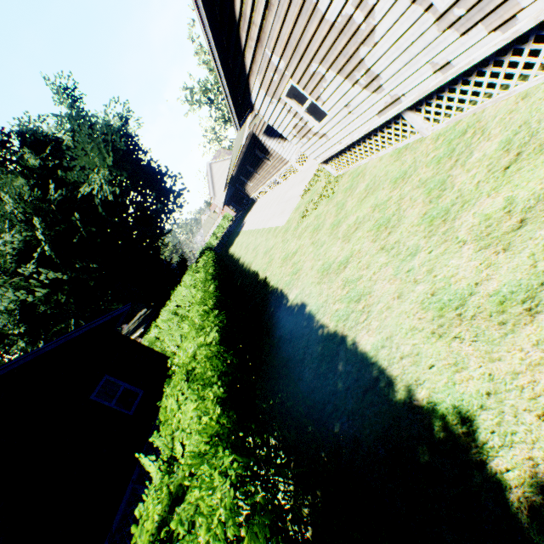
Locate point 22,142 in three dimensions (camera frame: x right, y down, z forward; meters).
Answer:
(-23.69, -12.31, 25.83)

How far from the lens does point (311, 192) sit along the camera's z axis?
13836 millimetres

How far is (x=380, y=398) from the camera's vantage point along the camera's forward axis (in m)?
3.82

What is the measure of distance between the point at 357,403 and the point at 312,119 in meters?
8.55

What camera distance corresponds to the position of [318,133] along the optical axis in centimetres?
938

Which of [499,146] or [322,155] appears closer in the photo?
[499,146]

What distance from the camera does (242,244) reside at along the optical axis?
25.9 meters

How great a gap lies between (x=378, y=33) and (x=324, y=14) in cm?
120

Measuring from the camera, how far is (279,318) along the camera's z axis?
8.48 metres

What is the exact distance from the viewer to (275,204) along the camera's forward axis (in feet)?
71.6

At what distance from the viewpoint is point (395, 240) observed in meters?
5.52

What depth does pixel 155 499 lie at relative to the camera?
116 inches

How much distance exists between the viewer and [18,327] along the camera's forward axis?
2375 centimetres

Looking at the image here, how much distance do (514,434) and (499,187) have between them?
3386mm

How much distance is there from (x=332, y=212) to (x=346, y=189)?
3.21 feet

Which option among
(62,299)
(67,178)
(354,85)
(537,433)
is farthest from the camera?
(67,178)

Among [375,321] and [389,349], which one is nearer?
[389,349]

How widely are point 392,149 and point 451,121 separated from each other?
203 centimetres

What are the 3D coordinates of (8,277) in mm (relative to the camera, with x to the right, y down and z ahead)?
(-21529, 451, 22188)

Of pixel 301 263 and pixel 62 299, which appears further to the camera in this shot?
pixel 62 299

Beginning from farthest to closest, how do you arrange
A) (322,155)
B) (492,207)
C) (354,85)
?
(322,155) > (354,85) > (492,207)

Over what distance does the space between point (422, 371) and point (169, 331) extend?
20270mm

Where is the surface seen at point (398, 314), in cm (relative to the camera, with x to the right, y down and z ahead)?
(203, 69, 438)
